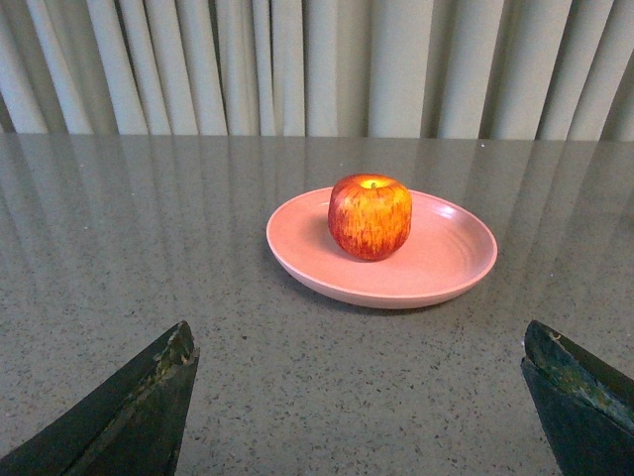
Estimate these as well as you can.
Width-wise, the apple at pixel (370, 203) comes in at 7 centimeters.
